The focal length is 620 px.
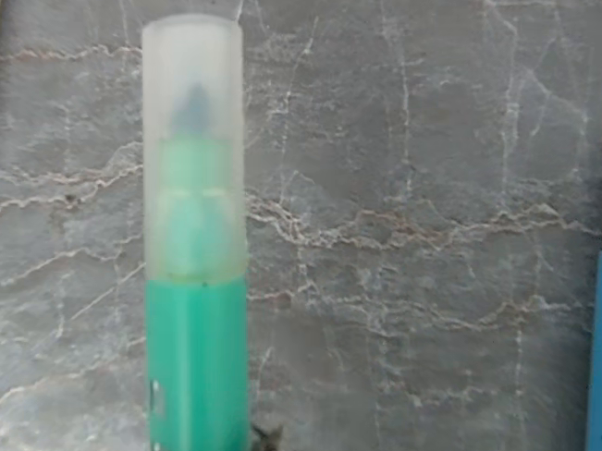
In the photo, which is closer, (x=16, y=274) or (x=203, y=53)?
(x=203, y=53)

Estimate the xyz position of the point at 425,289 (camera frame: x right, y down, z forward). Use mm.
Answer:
(27, 13, 153)

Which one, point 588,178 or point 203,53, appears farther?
point 588,178

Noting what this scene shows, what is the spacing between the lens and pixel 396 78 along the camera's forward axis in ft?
0.499

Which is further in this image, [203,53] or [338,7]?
[338,7]

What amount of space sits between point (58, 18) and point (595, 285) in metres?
0.138

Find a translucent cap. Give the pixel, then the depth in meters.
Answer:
(191, 140), 0.085 meters

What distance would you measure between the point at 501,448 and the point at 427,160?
6.2cm

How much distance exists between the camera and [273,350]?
150 mm

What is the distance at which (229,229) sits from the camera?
89 mm

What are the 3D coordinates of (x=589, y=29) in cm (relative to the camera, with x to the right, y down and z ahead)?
(6.5, -4.4, 15.6)

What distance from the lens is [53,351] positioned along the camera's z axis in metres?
0.145

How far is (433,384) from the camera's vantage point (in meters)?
0.153

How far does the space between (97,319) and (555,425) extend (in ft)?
0.344

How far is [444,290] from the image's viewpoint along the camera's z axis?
15.4 cm

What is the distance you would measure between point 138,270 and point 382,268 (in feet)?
0.186

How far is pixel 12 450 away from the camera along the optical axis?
0.473 ft

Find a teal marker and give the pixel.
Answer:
[198,371]

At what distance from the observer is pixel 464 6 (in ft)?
0.503
